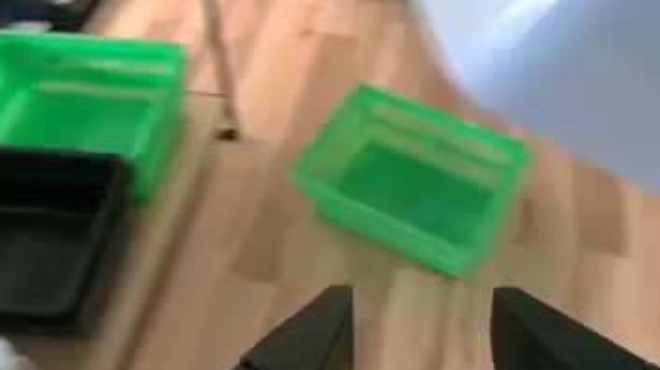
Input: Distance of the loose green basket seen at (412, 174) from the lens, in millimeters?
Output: approximately 510mm
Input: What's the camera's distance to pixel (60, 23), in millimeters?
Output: approximately 636mm
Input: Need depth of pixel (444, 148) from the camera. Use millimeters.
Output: approximately 504mm
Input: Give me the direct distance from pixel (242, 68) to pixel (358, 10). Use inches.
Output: approximately 5.7in
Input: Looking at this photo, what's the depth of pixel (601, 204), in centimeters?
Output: approximately 48.2cm
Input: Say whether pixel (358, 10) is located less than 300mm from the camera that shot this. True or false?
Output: false
